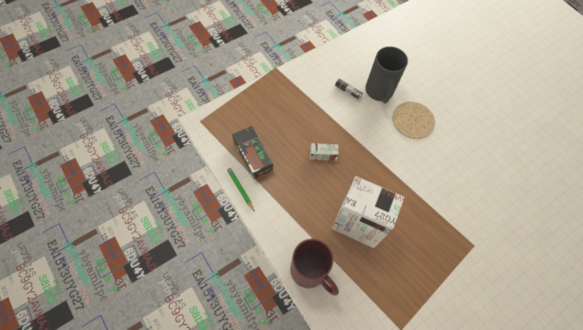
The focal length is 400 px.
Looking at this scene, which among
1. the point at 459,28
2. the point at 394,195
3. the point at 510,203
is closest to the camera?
the point at 394,195

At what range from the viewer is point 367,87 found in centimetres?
97.4

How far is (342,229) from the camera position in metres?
0.807

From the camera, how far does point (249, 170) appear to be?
2.830 ft

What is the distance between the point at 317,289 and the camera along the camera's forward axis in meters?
0.781

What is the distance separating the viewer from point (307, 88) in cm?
98.6

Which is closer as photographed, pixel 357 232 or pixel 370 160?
pixel 357 232

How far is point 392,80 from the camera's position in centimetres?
88.5

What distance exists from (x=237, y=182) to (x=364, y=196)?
29.1 cm

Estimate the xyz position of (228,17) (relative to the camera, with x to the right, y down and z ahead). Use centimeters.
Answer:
(-31.6, -74.0, 198.4)

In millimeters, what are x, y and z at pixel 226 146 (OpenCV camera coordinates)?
(-149, -43, 907)

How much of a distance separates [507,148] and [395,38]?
1.315 ft

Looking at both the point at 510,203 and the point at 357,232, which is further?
the point at 510,203

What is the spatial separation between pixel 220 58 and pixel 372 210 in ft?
4.579

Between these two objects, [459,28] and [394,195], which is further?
[459,28]

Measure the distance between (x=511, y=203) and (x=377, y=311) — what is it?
15.43 inches

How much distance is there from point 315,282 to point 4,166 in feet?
4.924

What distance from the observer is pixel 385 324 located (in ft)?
2.490

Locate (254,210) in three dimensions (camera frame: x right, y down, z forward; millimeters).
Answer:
(-79, 95, 838)

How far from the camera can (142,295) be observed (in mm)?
1408

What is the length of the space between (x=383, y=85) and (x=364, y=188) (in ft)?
1.045

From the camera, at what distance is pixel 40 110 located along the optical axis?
171.2 centimetres

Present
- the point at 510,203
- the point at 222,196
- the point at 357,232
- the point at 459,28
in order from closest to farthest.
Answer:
the point at 357,232 < the point at 510,203 < the point at 459,28 < the point at 222,196
